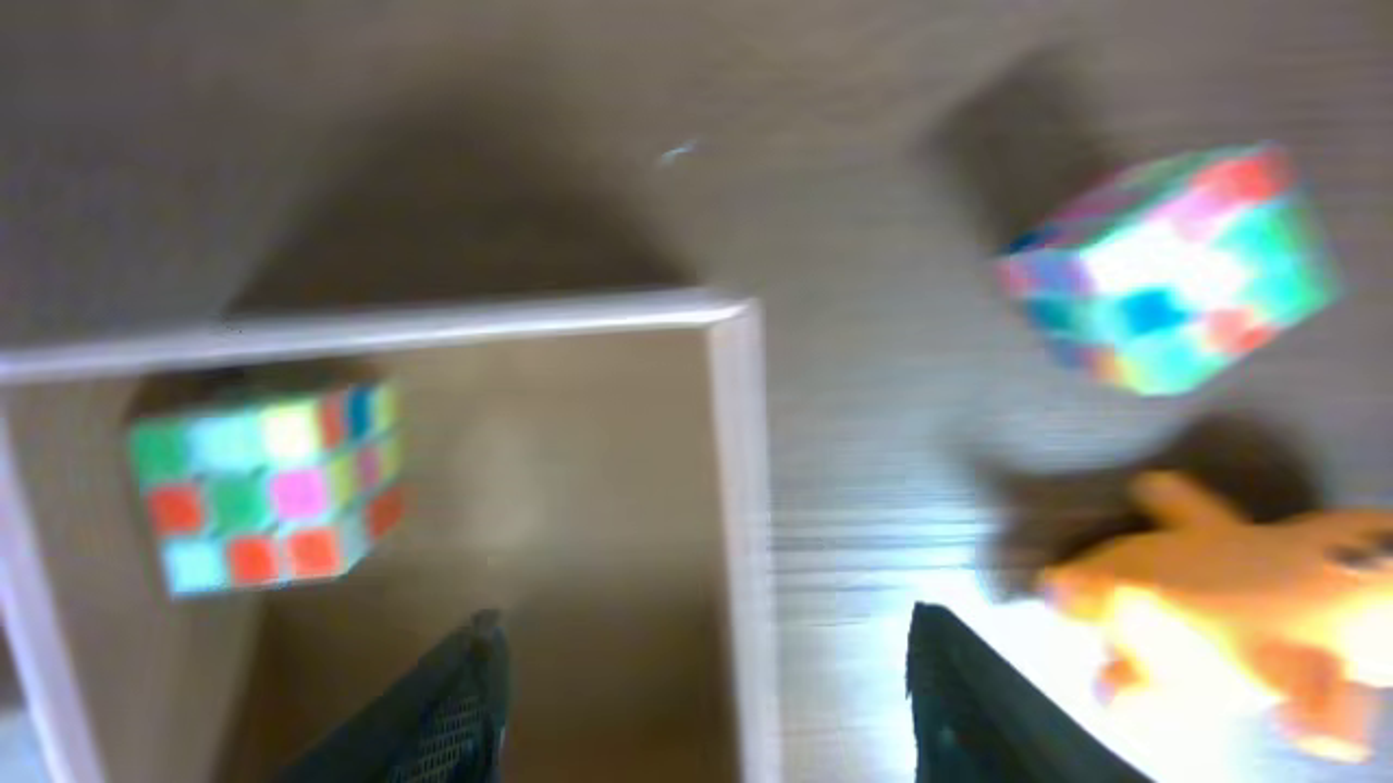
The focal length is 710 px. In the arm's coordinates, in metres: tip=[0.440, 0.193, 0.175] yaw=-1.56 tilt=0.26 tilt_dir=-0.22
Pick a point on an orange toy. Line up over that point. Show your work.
Orange toy: pixel (1226, 601)
Where the gripper would land: (665, 394)
Error right in the image ≈ 0.195 m
Error up in the image ≈ -0.066 m
Image right, in the arm's axes = (cos(yaw), sin(yaw)) = (cos(-1.56), sin(-1.56)) = (0.011, -1.000)
Image up, in the arm's axes = (-sin(yaw), cos(yaw)) = (1.000, 0.011)
Move = error right · image right + error up · image up = 0.195 · (0.011, -1.000) + (-0.066) · (1.000, 0.011) = (-0.064, -0.196) m
New position = tip + move = (0.440, 0.193) + (-0.064, -0.196) = (0.376, -0.003) m
Length of the move = √((-0.064)² + (-0.196)²) = 0.206 m
Lined up already (within 0.02 m)? 0.206 ≥ 0.02, so no
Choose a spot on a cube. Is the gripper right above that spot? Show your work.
Cube: pixel (268, 470)
Where the gripper would land: (665, 394)
Error right in the image ≈ -0.123 m
Error up in the image ≈ -0.013 m
Image right, in the arm's axes = (cos(yaw), sin(yaw)) = (cos(-1.56), sin(-1.56)) = (0.011, -1.000)
Image up, in the arm's axes = (-sin(yaw), cos(yaw)) = (1.000, 0.011)
Move = error right · image right + error up · image up = -0.123 · (0.011, -1.000) + (-0.013) · (1.000, 0.011) = (-0.014, 0.123) m
New position = tip + move = (0.440, 0.193) + (-0.014, 0.123) = (0.426, 0.316) m
Length of the move = √((-0.014)² + 0.123²) = 0.124 m
Lined up (within 0.02 m)? 0.124 ≥ 0.02, so no
